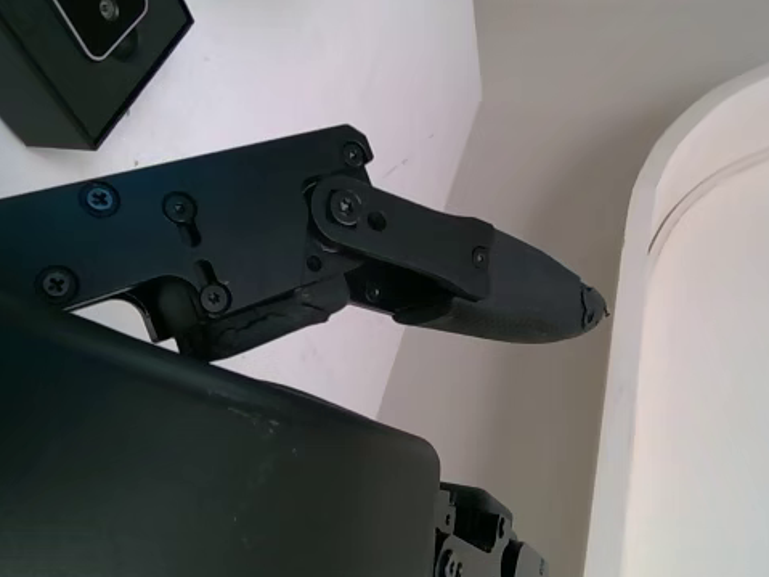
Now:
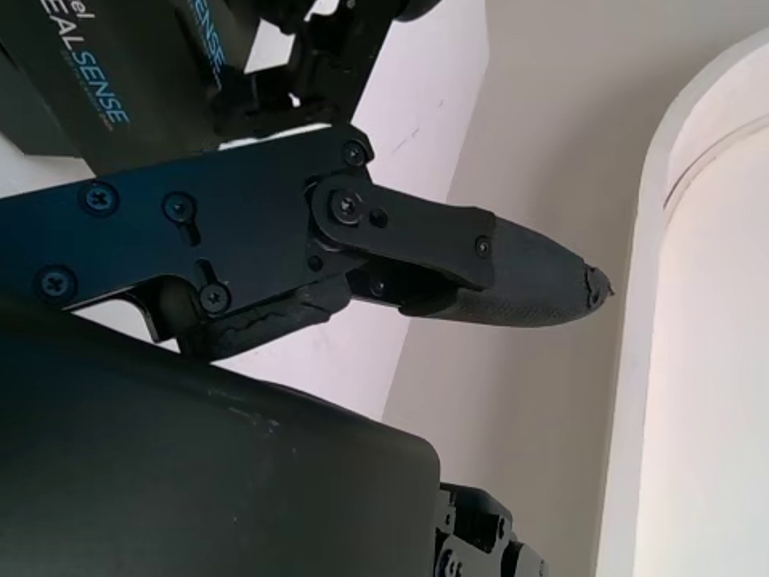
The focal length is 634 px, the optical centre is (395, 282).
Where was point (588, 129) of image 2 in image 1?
[579, 167]
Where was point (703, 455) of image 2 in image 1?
[692, 486]
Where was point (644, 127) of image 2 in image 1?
[633, 166]
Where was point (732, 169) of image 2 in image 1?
[719, 206]
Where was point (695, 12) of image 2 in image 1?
[681, 57]
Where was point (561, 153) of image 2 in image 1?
[552, 190]
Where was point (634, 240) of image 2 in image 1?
[621, 270]
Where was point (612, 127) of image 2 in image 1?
[602, 166]
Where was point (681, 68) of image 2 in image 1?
[668, 110]
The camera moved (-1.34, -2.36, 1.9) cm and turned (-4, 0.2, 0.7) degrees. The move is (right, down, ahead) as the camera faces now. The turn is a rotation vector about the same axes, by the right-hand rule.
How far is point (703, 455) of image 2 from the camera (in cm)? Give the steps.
Match in image 1: (692, 486)
Lens distortion: small
Corrected for the turn = (692, 486) rotated by (4, -0.2, -0.7) degrees = (686, 434)
Parallax in y = 434 − 455 = -21 px
Pixels from centre = 434 − 282 = 152 px
Depth = (focal length × move down − pixels from centre × move ahead) ÷ parallax = (634 × (-2.36) − 152 × 1.9) ÷ (-21) = (-1496.24 − 288.8) ÷ (-21) = -1785.04 ÷ (-21) = 85.0 cm
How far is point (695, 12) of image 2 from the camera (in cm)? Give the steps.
Match in image 1: (681, 57)
Lens distortion: small
Corrected for the turn = (681, 57) rotated by (4, -0.2, -0.7) degrees = (683, 3)
Parallax in x = 683 − 695 = -12 px
Pixels from centre = 683 − 395 = 288 px
Depth = (focal length × move right − pixels from centre × move ahead) ÷ parallax = (634 × (-1.34) − 288 × 1.9) ÷ (-12) = (-849.56 − 547.2) ÷ (-12) = -1396.76 ÷ (-12) = 116.4 cm
